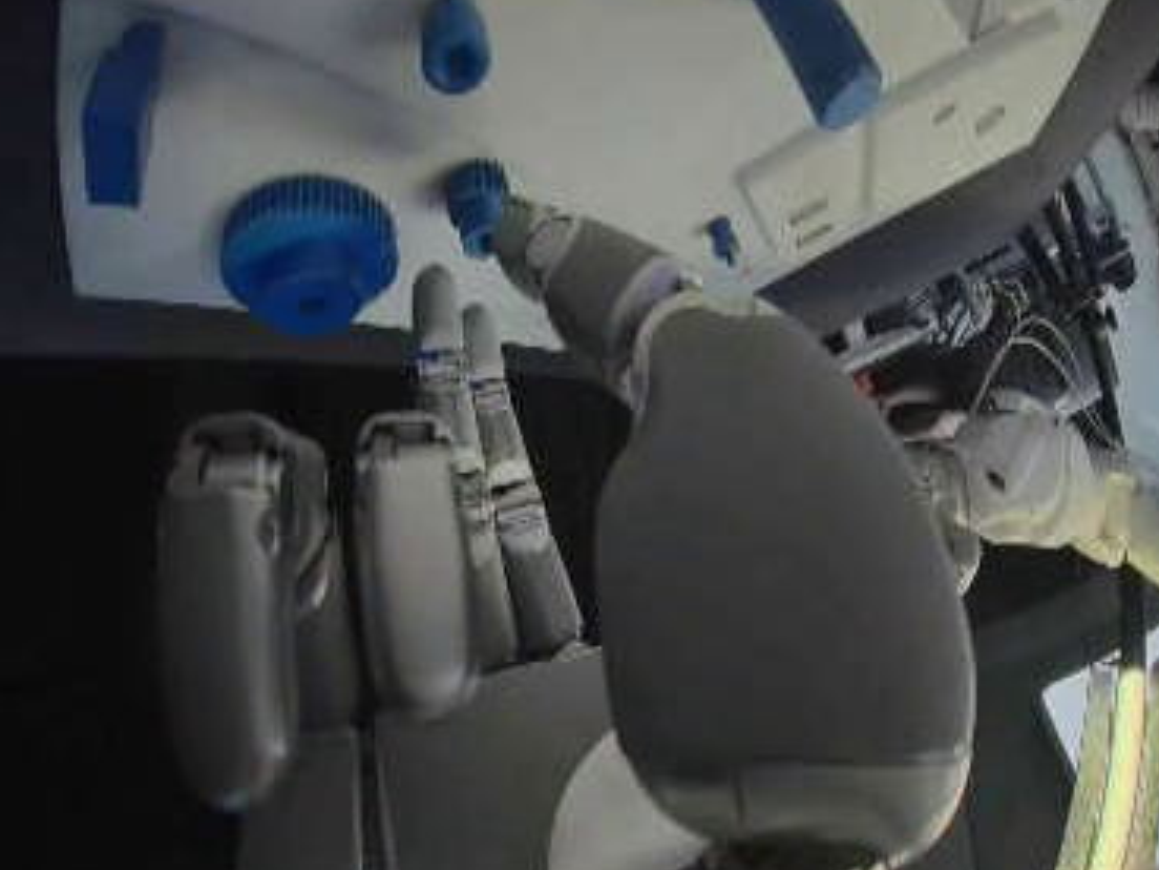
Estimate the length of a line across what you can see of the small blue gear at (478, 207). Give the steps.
Real size ≈ 1.9 cm
Edge pixels: (451, 221), (507, 193)
Size in the image = √((507 − 451)² + (221 − 193)²) = 63 px
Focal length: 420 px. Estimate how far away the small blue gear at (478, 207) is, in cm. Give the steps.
Distance from the camera = focal length × real size / size in the image = 420 × 1.9 / 63 = 12.7 cm
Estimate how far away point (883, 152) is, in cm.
17.1
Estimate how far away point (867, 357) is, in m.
1.37
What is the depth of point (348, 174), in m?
0.11
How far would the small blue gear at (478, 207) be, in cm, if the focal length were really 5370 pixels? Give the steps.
Distance from the camera = focal length × real size / size in the image = 5370 × 1.9 / 63 = 162.0 cm
